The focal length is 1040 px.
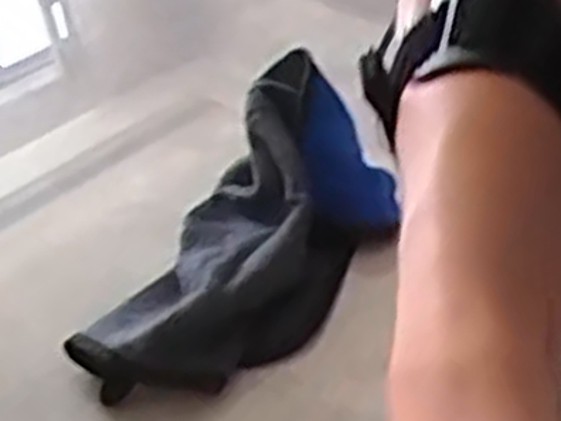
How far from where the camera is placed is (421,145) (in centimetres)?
26.1

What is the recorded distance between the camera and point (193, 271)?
1.881 feet

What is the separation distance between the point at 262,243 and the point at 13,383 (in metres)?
0.152

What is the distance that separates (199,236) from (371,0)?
0.484 m

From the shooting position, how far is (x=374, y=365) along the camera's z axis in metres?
0.542

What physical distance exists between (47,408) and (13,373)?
0.038 m

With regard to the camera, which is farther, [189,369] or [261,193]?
[261,193]

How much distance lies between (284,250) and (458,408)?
15.21 inches

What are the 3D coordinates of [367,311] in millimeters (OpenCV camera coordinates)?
(48, 55, 574)

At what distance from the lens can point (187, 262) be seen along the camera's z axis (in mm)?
583

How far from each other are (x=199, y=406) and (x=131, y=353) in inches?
1.78

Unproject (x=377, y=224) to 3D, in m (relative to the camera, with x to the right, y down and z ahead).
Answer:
(0.057, 0.008, 0.615)

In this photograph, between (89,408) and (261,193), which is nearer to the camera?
(89,408)

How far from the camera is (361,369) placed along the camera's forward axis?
0.539 meters

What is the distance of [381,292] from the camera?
0.583m

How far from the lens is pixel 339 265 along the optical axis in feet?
1.963

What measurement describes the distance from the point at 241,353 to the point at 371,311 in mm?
75

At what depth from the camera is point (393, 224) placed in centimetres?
62.0

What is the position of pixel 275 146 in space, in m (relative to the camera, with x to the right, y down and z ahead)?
(-0.003, -0.037, 0.612)

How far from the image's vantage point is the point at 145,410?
54.7 cm

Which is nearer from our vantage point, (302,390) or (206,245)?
(302,390)
